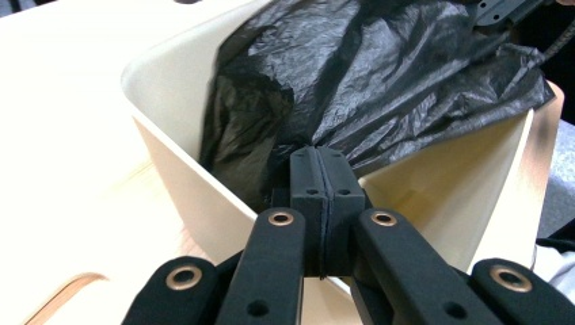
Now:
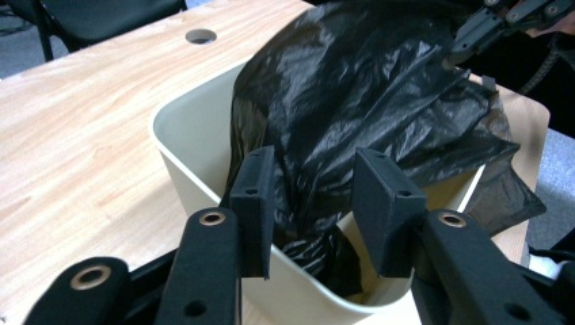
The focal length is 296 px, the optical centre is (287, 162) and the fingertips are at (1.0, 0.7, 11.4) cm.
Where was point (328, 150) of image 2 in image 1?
[336, 126]
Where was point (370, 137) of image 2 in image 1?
[385, 108]
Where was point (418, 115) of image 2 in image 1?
[443, 82]
